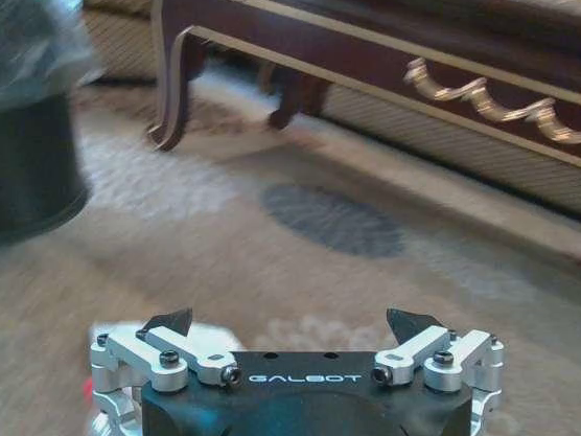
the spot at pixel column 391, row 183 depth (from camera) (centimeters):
144.6
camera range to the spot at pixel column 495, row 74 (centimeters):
71.5
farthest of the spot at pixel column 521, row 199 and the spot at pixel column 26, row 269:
spot at pixel column 521, row 199
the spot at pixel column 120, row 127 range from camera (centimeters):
114.0
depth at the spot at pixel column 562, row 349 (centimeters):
76.9
